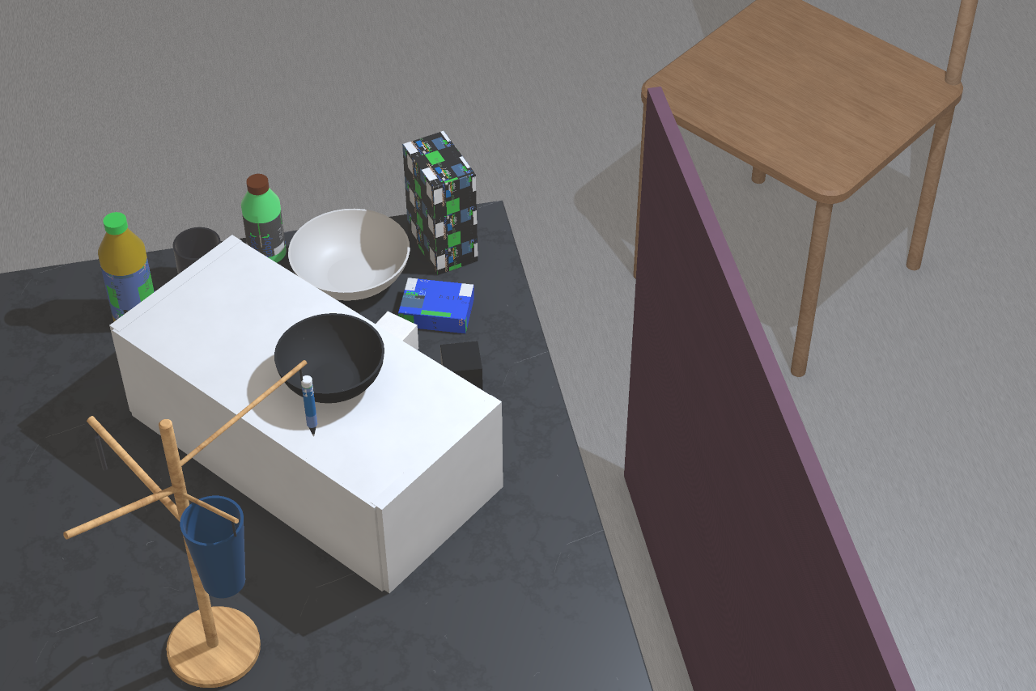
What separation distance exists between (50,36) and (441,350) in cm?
207.1

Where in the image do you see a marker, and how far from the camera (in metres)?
(309,403), 2.039 metres

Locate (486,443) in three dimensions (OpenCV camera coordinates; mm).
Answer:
(-39, 118, 2242)

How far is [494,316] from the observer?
2547 mm

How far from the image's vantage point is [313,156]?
12.650 feet

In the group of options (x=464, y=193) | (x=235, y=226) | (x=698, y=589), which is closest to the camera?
(x=464, y=193)

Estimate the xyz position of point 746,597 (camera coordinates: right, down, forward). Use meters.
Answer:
(0.312, 0.344, 2.519)

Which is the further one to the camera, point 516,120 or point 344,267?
point 516,120

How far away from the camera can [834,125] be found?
126.26 inches

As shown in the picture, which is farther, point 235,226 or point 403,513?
point 235,226

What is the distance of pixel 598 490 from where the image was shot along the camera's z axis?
3.241 metres

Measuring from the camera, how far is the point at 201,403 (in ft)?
7.410

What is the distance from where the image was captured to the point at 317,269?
2.601 metres

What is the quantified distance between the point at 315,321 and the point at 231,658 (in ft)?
1.366

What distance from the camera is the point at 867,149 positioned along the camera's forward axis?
10.381ft

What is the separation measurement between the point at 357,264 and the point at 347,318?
368mm

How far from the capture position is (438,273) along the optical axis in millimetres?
2600

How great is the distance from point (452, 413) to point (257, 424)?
0.760 ft
